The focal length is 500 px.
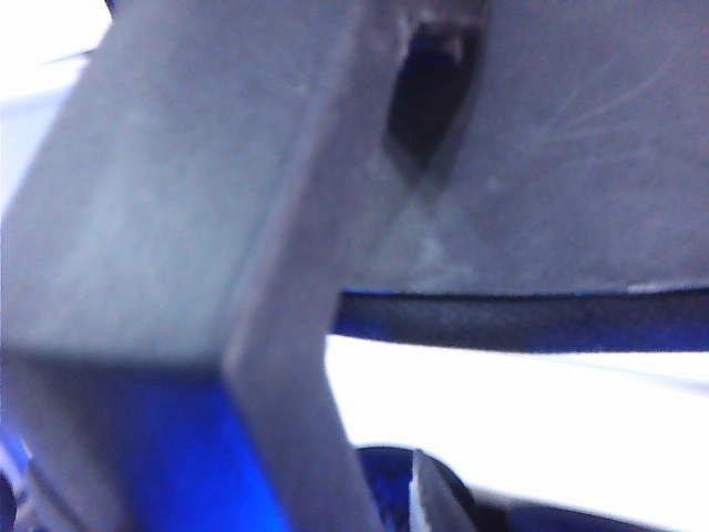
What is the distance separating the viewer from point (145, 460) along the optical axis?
0.07 metres

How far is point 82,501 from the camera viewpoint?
0.07 m

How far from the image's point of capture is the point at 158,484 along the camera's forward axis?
2.82 inches

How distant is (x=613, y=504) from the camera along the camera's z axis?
1.491ft

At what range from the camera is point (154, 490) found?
0.237ft

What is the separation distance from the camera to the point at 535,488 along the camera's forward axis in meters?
0.49

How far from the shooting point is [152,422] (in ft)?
0.21

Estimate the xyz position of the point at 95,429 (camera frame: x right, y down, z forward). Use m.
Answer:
(-0.035, 0.022, 0.067)

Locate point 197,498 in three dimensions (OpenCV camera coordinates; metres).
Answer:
(-0.023, 0.033, 0.073)

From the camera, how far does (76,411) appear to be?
66 millimetres

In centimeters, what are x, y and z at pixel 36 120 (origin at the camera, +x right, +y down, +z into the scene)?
(-47.8, -21.2, 74.4)

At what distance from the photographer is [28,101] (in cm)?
74.9
